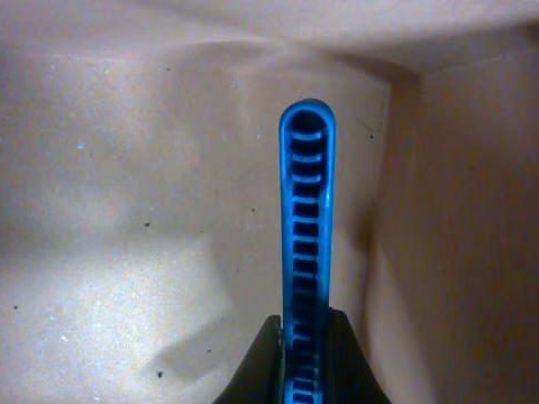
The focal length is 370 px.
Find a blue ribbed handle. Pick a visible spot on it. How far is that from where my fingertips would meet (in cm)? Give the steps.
Where the fingertips would meet: at (289, 334), depth ≈ 9.5 cm
Blue ribbed handle: at (307, 128), depth ≈ 7.0 cm
Ahead = object depth - fingertip depth = 7.0 - 9.5 = -2.5 cm
Right of the fingertips ≈ 0.3 cm
Down from the fingertips ≈ -4.9 cm
Distance = √(ahead² + right² + down²) = √((-2.5)² + 0.3² + (-4.9)²) = 5.5 cm
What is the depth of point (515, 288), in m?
0.07
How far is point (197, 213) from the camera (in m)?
0.12
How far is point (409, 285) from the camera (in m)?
0.11
